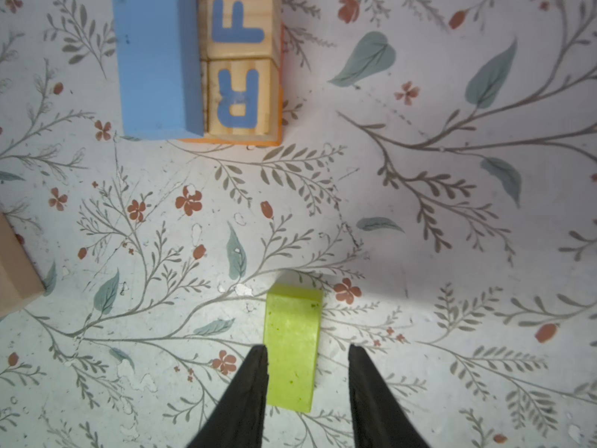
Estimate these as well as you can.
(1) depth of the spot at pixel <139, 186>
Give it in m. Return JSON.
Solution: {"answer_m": 0.157}
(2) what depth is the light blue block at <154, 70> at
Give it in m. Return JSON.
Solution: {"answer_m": 0.100}
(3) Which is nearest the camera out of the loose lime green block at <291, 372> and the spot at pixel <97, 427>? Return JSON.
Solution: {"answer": "loose lime green block at <291, 372>"}
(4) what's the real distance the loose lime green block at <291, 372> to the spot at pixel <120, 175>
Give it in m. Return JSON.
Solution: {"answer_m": 0.150}
